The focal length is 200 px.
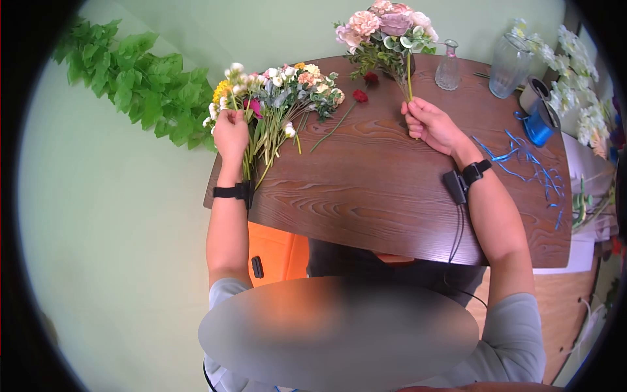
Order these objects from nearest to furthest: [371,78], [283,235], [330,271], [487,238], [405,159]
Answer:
[487,238]
[405,159]
[371,78]
[330,271]
[283,235]

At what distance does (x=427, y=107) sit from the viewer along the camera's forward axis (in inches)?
13.64

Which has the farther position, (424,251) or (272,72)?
(272,72)

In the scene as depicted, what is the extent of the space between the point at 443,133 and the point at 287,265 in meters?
0.846

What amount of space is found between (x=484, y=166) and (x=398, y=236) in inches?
9.13

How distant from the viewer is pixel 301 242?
93.7 centimetres

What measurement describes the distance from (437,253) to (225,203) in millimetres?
452

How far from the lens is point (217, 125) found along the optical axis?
1.257ft

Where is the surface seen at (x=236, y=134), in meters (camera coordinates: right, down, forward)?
(-0.190, -0.127, 0.383)

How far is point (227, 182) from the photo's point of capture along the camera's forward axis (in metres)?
0.379

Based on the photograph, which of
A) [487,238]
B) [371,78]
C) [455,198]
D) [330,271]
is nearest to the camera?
[487,238]

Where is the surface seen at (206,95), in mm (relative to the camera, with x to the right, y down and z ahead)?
(-510, -421, 667)

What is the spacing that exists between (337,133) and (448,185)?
0.974 ft

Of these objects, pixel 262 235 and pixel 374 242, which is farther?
pixel 262 235

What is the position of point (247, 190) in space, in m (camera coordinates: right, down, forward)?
(-0.181, -0.010, 0.441)

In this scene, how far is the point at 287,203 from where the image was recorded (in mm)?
507

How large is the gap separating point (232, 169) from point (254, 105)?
280 mm

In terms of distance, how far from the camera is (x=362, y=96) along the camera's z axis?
0.475m

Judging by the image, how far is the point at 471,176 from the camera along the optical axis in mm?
314

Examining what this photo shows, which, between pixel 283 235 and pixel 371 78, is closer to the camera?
pixel 371 78

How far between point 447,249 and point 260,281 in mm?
842

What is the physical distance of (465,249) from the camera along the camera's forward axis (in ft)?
1.114

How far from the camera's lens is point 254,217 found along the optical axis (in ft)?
1.789
